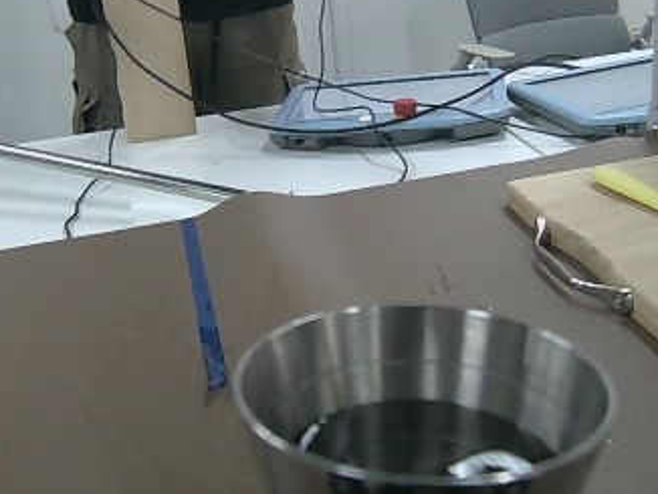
Check whether the distance from the camera to the spot at pixel (x=235, y=79) exceeds 360 centimeters. True or false? False
Which is closest to the camera between the spot at pixel (x=602, y=180) and the spot at pixel (x=182, y=420)? Pretty sure it's the spot at pixel (x=182, y=420).
Find the distance between the spot at pixel (x=223, y=384) and the camera. Roughly 46.5 centimeters.
Next, the distance between the spot at pixel (x=463, y=150) and the spot at pixel (x=51, y=186). I'd say 48.8 centimeters.
